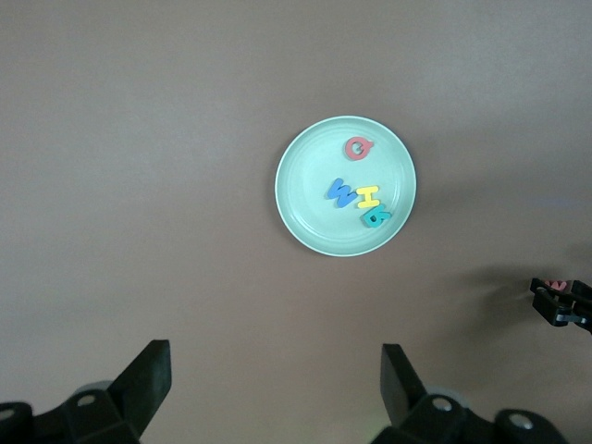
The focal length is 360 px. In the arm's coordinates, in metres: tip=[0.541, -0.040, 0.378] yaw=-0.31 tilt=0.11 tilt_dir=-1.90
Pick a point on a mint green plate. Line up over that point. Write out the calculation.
Mint green plate: at (315, 159)
Spot straight below the gripper: (292, 219)
Error right in the image ≈ 0.037 m
Error up in the image ≈ 0.085 m
Image right, in the arm's axes = (cos(yaw), sin(yaw)) = (cos(-0.31), sin(-0.31)) = (0.952, -0.305)
Image up, in the arm's axes = (-sin(yaw), cos(yaw)) = (0.305, 0.952)
Move = error right × image right + error up × image up = 0.037 × (0.952, -0.305) + 0.085 × (0.305, 0.952) = (0.061, 0.070) m
Goal = tip + move = (0.541, -0.040) + (0.061, 0.070) = (0.602, 0.030) m
Distance to move = √(0.061² + 0.070²) = 0.093 m
Lined up before the move (within 0.02 m)? 0.093 ≥ 0.02, so no
